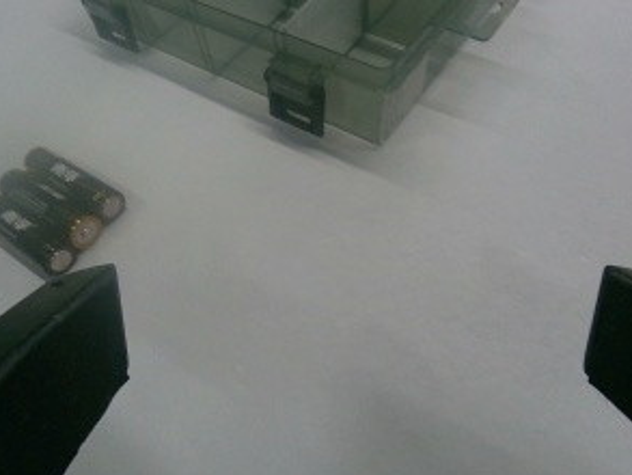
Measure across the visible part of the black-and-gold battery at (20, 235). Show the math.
Actual span: about 1.4 cm
Endpoints: (12, 247), (34, 218)
Apparent span = sqrt((34 - 12)^2 + (247 - 218)^2) = 36 px
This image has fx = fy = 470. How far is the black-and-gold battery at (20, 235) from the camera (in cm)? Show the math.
Depth = focal length * actual span / apparent span = 470 * 1.4 / 36 = 18.3 cm
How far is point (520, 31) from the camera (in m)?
0.23
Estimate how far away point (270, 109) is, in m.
0.21
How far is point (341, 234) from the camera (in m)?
0.18
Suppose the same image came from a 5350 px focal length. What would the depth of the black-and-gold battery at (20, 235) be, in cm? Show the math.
Depth = focal length * actual span / apparent span = 5350 * 1.4 / 36 = 208.1 cm
